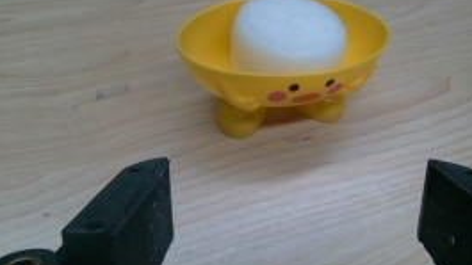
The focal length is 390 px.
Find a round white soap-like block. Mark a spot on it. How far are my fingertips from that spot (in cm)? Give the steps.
Where the fingertips would meet: pixel (295, 184), depth ≈ 11.2 cm
Round white soap-like block: pixel (287, 32), depth ≈ 20.6 cm
Ahead = object depth − fingertip depth = 20.6 − 11.2 = 9.4 cm
Right of the fingertips ≈ 0.5 cm
Down from the fingertips ≈ -7.5 cm
Total distance = √(ahead² + right² + down²) = √(9.4² + 0.5² + (-7.5)²) = 12.0 cm
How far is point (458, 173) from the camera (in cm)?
8.9
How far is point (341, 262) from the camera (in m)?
0.201
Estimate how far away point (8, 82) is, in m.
0.249
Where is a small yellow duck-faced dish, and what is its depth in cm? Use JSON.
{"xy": [250, 93], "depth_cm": 20.6}
